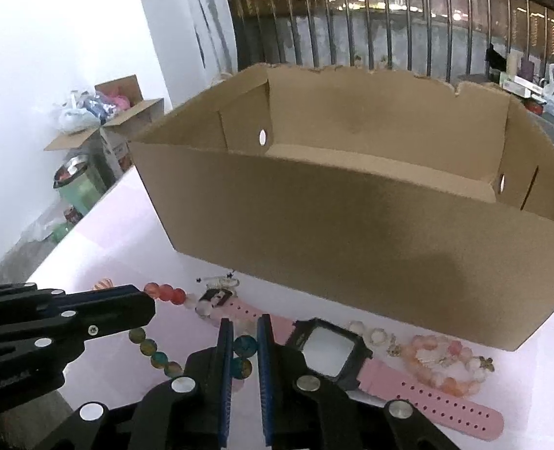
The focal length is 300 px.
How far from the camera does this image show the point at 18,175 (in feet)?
3.442

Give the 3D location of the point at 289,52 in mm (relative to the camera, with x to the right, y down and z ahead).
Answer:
(137, -1442, 2205)

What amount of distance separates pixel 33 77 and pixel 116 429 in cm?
166.5

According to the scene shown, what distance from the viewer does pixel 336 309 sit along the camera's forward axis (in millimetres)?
207

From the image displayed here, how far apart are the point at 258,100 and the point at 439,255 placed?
0.889 feet

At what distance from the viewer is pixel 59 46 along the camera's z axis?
1028 mm

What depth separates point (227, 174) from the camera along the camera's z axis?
0.546 feet

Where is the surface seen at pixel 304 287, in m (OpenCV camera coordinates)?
(0.021, 0.046, 0.217)

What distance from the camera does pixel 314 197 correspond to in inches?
5.96

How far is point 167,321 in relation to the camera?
0.211 m

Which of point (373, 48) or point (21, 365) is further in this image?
point (373, 48)

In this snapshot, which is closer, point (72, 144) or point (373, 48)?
point (72, 144)

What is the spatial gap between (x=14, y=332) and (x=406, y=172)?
36.3 centimetres

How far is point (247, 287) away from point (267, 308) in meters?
0.026

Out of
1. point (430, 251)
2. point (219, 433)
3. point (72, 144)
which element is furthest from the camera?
point (72, 144)

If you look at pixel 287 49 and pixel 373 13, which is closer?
pixel 373 13

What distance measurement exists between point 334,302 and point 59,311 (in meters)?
0.178

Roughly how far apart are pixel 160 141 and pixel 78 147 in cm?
111.0

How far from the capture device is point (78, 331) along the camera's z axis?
0.096 metres

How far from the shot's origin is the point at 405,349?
0.175 metres

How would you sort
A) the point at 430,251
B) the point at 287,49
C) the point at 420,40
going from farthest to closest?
1. the point at 287,49
2. the point at 420,40
3. the point at 430,251

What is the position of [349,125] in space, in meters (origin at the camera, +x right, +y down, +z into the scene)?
(0.088, -0.119, 0.338)

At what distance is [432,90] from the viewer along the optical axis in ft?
0.870
